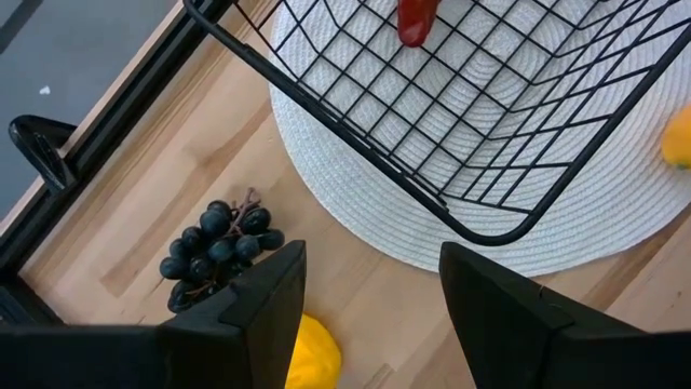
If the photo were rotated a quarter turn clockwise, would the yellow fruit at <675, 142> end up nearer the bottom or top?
bottom
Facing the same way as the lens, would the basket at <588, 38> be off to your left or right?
right
